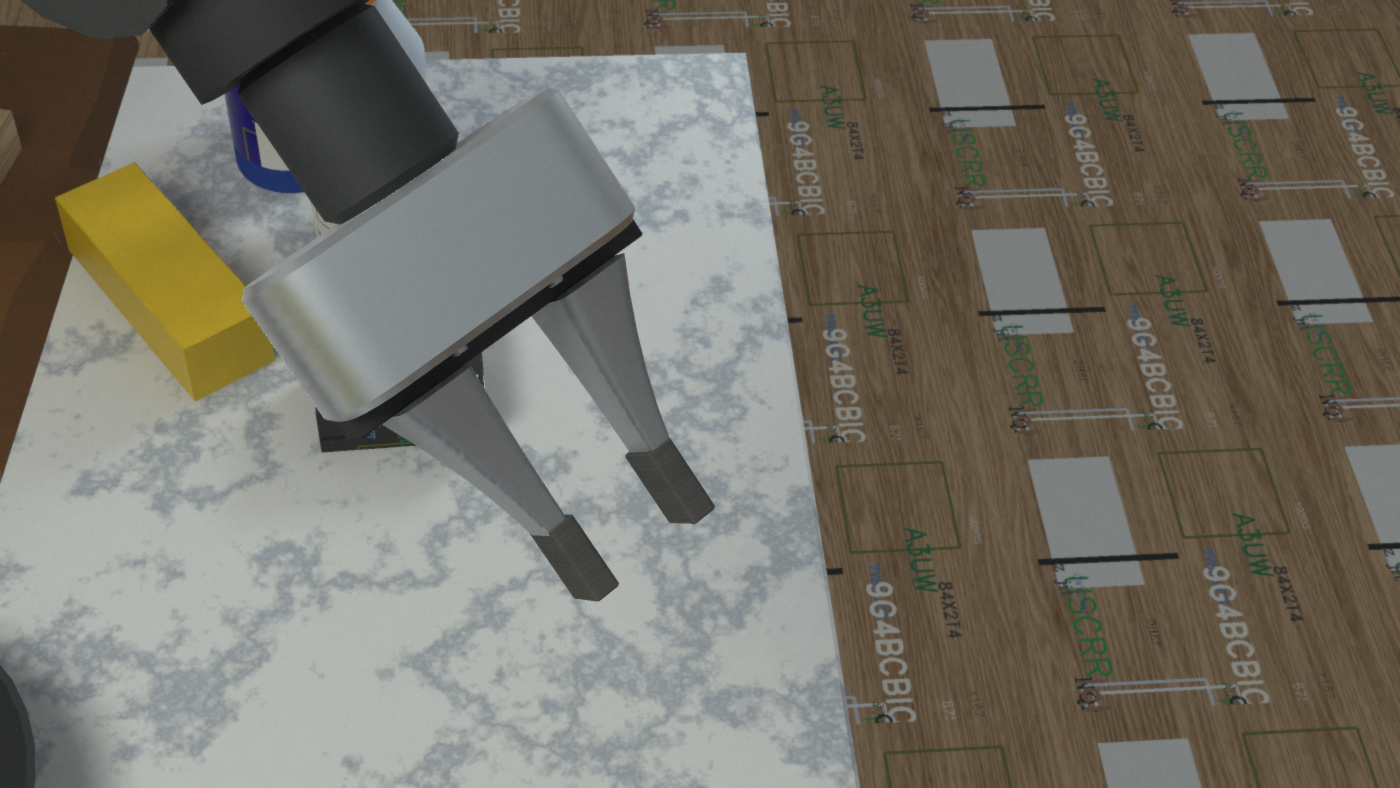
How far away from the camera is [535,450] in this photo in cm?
88.3

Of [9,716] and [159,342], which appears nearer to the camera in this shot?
[9,716]

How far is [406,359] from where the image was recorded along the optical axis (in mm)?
538

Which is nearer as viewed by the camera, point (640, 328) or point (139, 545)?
point (139, 545)

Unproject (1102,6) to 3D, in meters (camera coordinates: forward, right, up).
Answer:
(2.355, 0.467, 0.449)

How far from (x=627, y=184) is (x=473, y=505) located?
0.689 ft

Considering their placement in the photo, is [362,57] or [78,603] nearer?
[362,57]

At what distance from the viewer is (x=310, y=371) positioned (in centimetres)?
54.1

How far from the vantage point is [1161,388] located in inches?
77.48

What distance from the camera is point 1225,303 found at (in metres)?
2.047

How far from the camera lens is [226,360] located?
88.8 centimetres

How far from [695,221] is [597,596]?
0.433 m

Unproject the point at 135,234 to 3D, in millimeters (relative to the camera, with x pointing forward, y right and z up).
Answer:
(909, -253, 71)

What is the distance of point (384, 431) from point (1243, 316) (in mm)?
1353

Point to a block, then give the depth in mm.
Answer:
(164, 280), 891 mm

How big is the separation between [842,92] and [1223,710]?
83.8cm

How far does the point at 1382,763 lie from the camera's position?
1.701 metres

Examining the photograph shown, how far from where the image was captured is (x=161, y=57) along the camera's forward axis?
222.7cm
